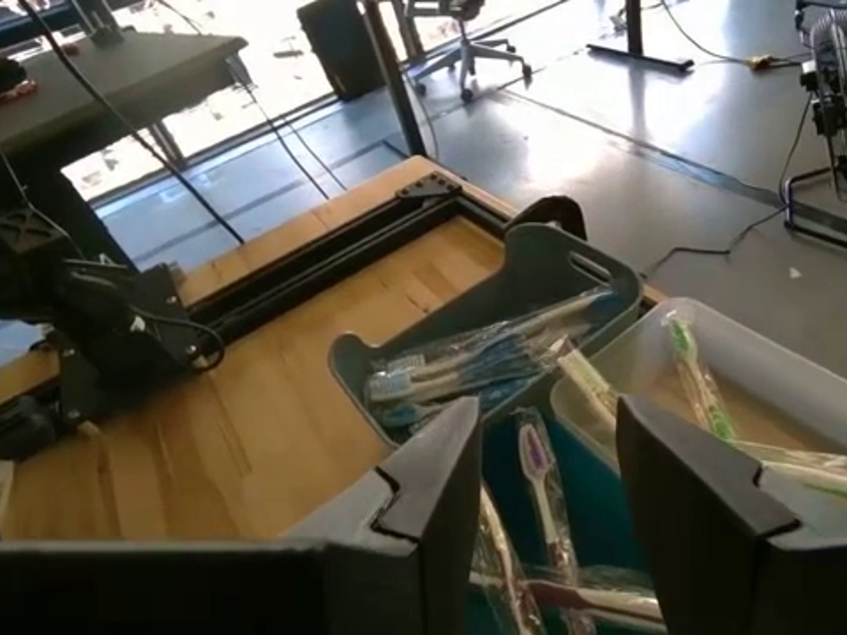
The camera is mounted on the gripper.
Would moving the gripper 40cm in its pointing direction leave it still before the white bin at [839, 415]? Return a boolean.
False
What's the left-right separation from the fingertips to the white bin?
18.1cm right
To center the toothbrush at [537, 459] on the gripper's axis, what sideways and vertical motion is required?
0.8cm right / 12.9cm down
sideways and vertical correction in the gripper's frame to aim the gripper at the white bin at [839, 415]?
18.1cm right / 11.0cm down
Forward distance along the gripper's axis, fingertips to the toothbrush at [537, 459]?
Approx. 17.3cm
